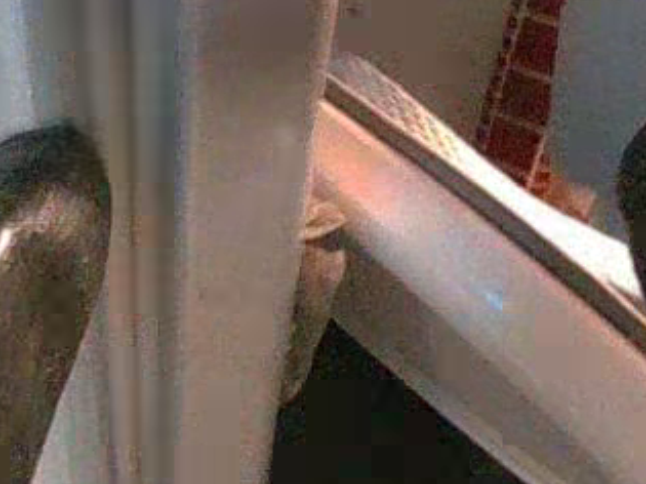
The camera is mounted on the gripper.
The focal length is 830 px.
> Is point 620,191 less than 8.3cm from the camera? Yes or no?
no
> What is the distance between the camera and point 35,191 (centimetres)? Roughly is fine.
It's roughly 8cm from the lens.
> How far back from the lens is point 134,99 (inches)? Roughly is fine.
The camera is 4in from point 134,99.
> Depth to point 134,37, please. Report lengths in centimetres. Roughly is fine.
9cm, roughly.
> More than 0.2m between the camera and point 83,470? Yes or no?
no
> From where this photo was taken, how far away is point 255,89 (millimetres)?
I'd say 104mm.
